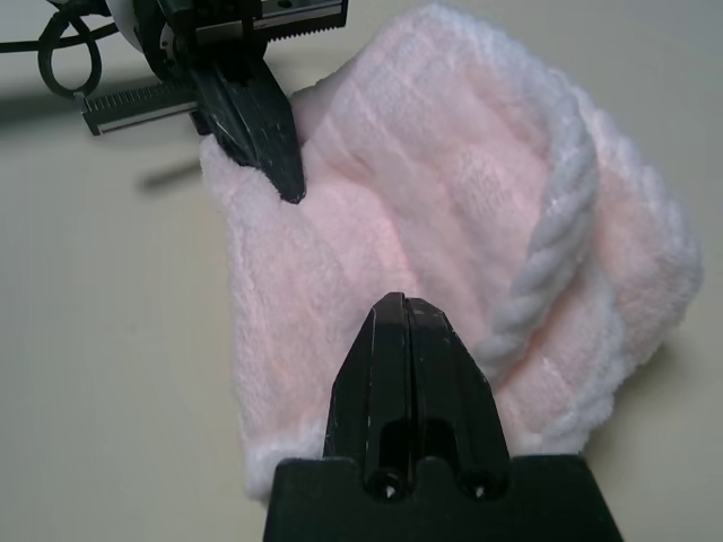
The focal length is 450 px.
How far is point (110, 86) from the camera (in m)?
0.28
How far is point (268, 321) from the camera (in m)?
0.14
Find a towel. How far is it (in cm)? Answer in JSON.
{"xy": [476, 189], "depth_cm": 13.0}
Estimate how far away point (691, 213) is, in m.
0.18
